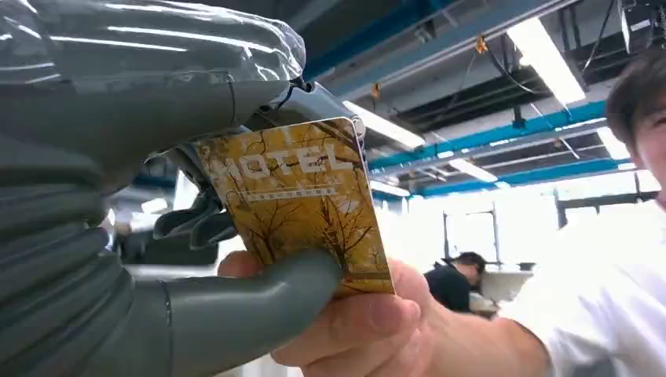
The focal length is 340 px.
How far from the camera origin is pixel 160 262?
88.8 centimetres
